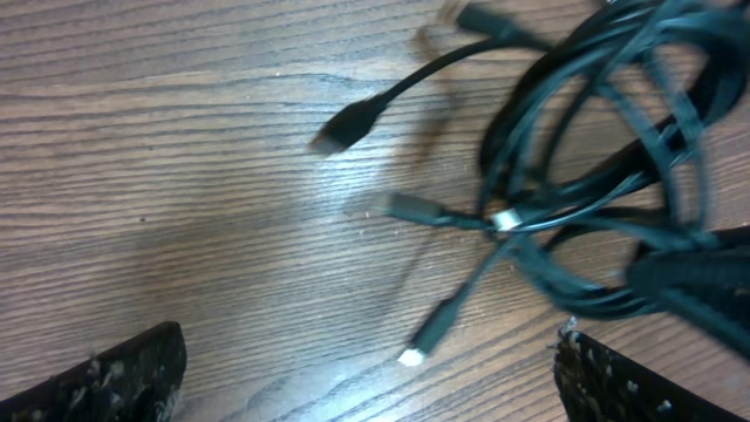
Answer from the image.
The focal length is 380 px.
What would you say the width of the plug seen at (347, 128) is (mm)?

around 19 millimeters

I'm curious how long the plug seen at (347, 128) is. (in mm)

around 46 millimeters

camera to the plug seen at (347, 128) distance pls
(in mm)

around 208 millimeters

